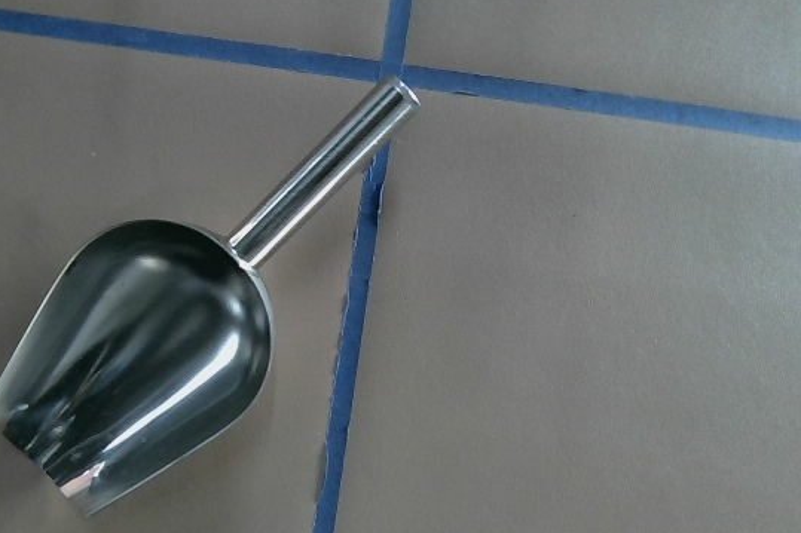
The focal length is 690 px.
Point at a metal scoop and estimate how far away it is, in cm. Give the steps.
Location: (140, 352)
Edges: (32, 460), (407, 87)
Apparent size = √((407 − 32)² + (460 − 87)²) = 529 px
Real size ≈ 23.5 cm
Distance from the camera = focal length × real size ÷ apparent size = 690 × 23.5 ÷ 529 = 30.7 cm
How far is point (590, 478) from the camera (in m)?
0.331
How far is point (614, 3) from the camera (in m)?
0.319
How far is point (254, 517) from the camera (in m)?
0.334
